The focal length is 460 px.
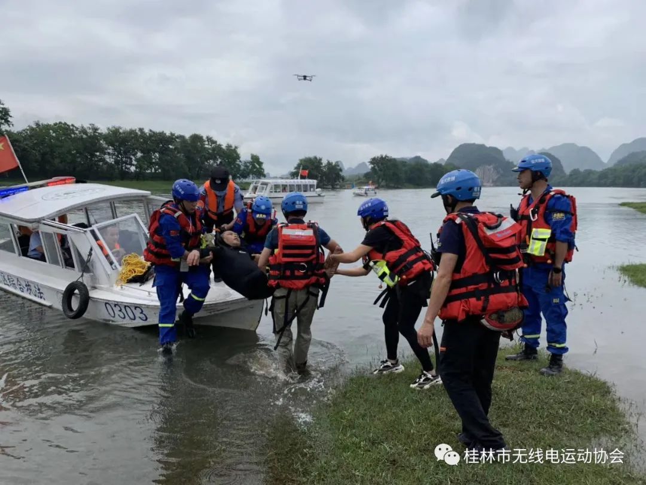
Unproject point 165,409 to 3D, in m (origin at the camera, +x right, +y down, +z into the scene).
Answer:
(-1.77, 1.88, 5.14)

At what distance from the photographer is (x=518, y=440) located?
12.6 ft

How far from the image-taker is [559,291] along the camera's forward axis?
538cm

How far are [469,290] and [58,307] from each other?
25.4 ft

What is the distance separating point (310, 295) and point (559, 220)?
304 centimetres

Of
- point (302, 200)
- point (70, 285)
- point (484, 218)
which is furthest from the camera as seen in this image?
point (70, 285)

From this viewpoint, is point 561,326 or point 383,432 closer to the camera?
point 383,432

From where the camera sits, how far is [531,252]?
17.7 feet

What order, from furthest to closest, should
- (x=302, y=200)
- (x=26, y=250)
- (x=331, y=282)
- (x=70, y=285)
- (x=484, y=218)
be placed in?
(x=331, y=282)
(x=26, y=250)
(x=70, y=285)
(x=302, y=200)
(x=484, y=218)

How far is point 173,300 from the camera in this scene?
641 cm

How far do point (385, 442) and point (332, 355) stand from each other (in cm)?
294

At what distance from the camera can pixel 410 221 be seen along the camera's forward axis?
32938 mm

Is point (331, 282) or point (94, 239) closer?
point (94, 239)

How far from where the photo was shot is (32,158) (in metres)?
62.9

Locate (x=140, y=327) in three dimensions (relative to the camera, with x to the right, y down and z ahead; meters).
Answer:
(-3.05, 1.42, 7.61)

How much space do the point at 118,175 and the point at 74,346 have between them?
75.8m

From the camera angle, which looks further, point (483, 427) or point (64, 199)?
point (64, 199)

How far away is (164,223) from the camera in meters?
5.96

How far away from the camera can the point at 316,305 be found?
218 inches

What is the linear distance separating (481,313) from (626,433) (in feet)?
6.87

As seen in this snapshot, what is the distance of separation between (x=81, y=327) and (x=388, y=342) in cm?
557

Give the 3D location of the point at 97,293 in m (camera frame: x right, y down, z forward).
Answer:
(-3.72, 0.84, 7.51)

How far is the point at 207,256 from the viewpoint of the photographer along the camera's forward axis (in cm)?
631
